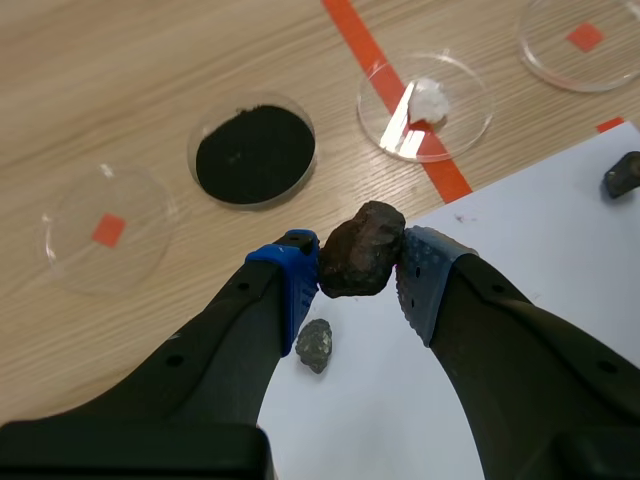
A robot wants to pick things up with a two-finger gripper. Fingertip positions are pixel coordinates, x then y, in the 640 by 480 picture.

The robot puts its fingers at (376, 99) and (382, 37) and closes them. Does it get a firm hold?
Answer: No

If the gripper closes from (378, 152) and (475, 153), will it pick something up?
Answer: No

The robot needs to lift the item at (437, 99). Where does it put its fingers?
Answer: [[426, 74], [427, 142]]

